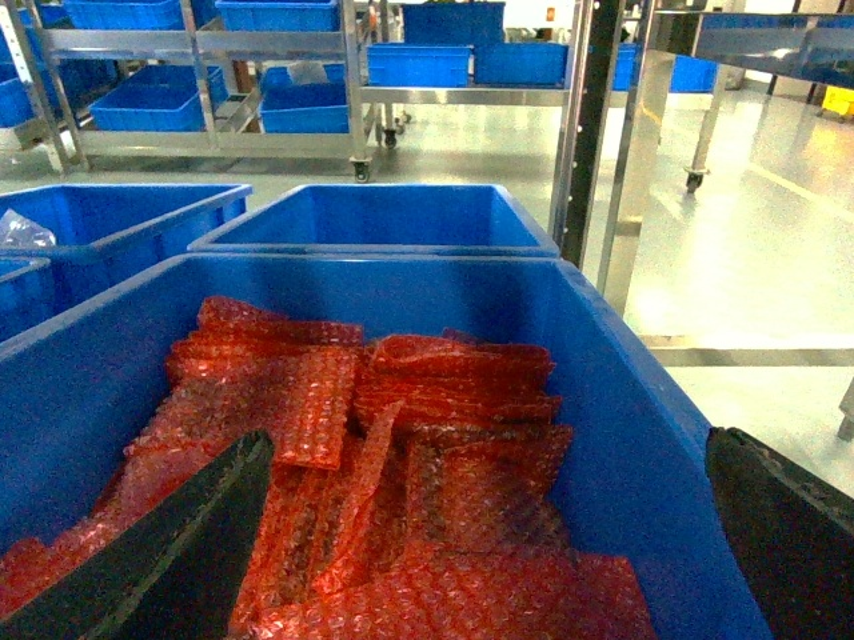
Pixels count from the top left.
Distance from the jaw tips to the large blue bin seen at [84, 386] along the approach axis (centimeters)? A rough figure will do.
approximately 19 cm
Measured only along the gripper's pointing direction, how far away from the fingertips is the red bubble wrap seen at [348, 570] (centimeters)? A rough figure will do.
approximately 8 cm
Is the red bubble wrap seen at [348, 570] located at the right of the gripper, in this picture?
nope
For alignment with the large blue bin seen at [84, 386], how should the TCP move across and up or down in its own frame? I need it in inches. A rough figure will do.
left by 9 in, down by 5 in
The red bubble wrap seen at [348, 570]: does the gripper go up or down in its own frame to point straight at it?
down
